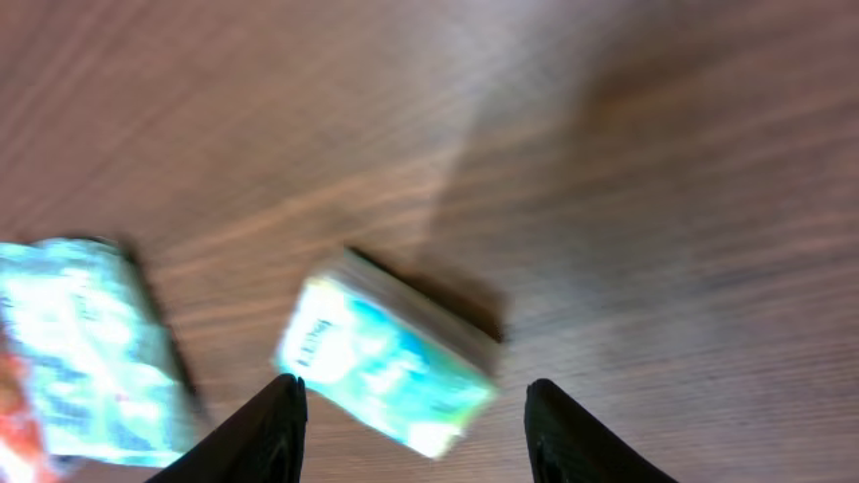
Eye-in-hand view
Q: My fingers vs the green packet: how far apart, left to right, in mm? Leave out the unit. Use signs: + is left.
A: +16
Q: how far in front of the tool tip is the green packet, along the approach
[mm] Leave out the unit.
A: 48
